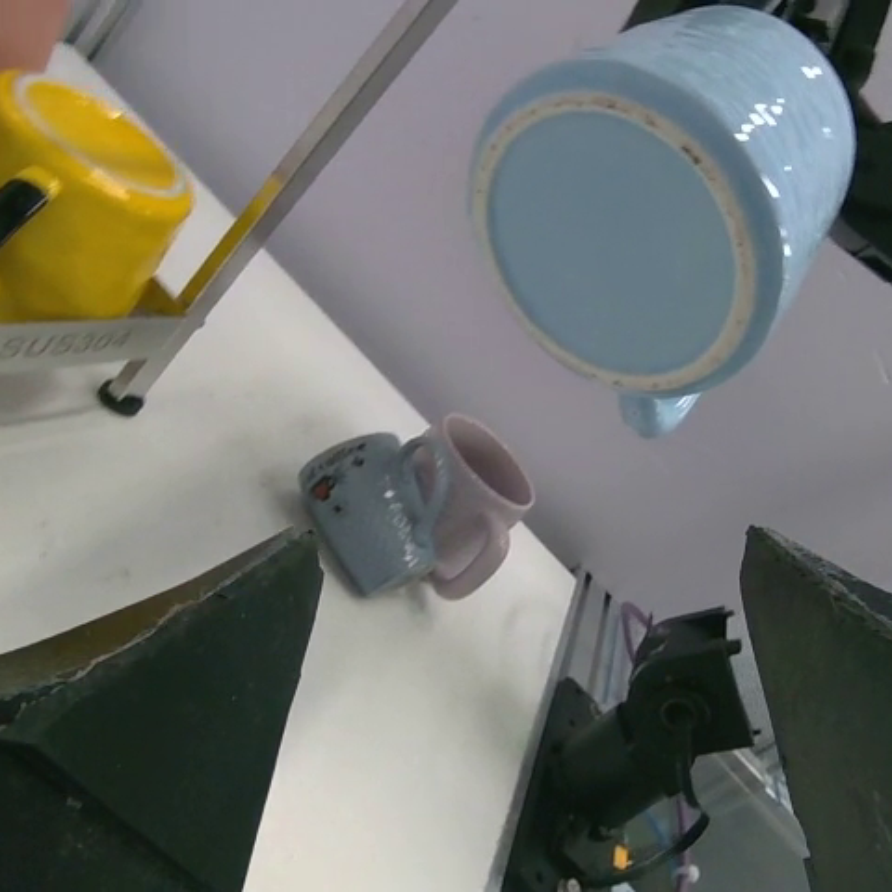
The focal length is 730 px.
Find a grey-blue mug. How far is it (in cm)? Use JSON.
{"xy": [372, 511], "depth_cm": 43.4}
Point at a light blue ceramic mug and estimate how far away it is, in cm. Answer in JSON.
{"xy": [662, 177], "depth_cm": 18.3}
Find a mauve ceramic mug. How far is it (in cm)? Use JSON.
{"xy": [480, 487], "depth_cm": 47.9}
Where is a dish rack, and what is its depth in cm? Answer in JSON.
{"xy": [145, 339], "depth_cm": 35.8}
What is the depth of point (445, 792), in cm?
39.2
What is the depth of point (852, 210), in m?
0.349
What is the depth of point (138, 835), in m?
0.081
